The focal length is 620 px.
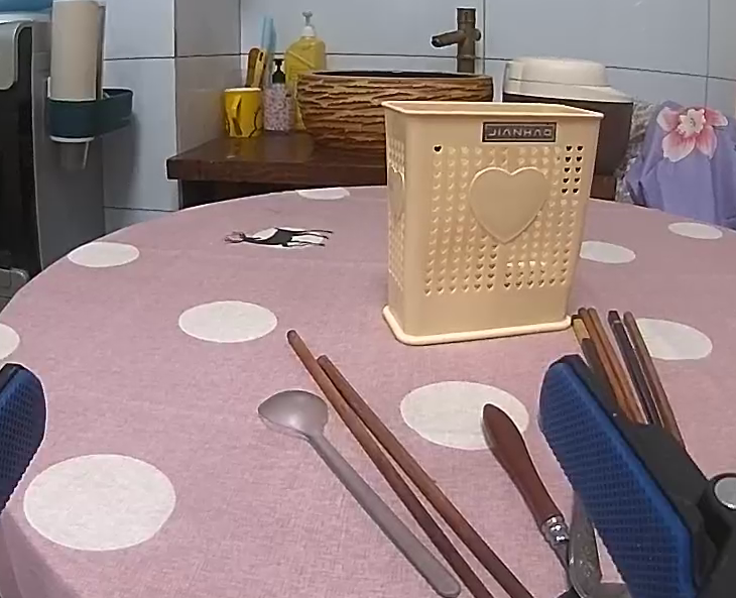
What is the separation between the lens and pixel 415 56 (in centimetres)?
138.2

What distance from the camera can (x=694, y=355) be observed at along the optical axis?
15.61 inches

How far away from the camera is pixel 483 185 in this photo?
1.256ft

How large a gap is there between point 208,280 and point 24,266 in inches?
24.21

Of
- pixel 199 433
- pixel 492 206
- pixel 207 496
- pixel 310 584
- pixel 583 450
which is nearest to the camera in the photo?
pixel 583 450

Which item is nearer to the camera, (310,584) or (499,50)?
(310,584)

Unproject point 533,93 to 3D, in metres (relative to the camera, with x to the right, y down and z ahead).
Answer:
(0.277, -0.323, 0.944)

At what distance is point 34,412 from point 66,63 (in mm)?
937

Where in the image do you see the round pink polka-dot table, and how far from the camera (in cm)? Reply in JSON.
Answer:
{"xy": [191, 582], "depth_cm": 21.8}

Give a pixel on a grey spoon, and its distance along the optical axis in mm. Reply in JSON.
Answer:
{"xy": [354, 485], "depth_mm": 281}

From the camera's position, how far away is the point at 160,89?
106.6cm

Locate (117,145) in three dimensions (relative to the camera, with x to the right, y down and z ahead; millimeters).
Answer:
(-490, -292, 1115)

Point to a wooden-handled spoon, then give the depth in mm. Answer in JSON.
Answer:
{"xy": [528, 470], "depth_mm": 286}

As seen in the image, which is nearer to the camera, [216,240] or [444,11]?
[216,240]

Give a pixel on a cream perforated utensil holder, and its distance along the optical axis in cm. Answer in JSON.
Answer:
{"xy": [493, 223], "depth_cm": 39.6}

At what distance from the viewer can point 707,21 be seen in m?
1.28

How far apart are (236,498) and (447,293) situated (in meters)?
0.20

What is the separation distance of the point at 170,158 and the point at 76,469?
882mm

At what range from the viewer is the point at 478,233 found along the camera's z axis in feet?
1.31

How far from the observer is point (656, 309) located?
1.564ft

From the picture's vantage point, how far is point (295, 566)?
0.23 metres
